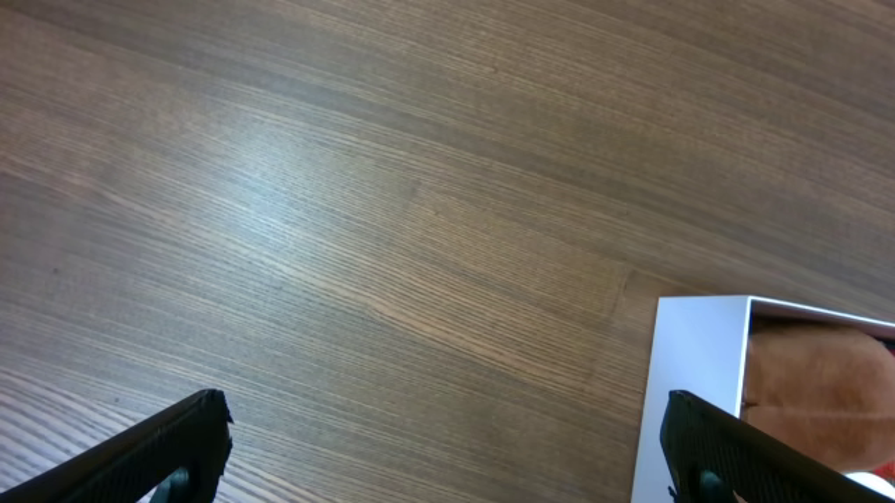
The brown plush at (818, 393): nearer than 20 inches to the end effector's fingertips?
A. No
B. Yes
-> B
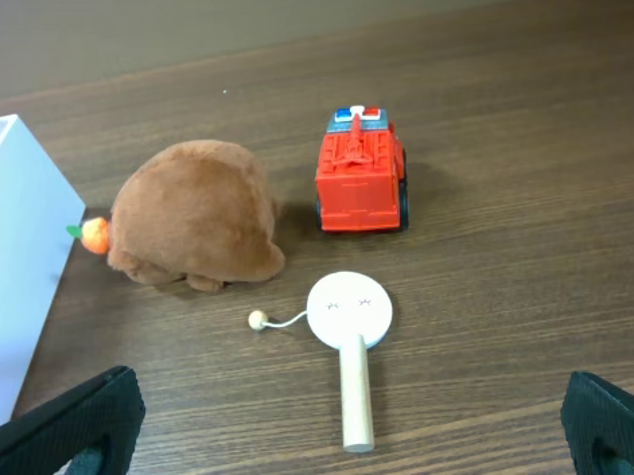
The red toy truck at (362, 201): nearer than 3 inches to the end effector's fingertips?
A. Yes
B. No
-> B
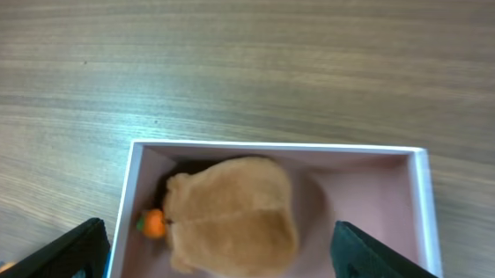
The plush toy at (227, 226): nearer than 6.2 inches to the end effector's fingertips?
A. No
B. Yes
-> B
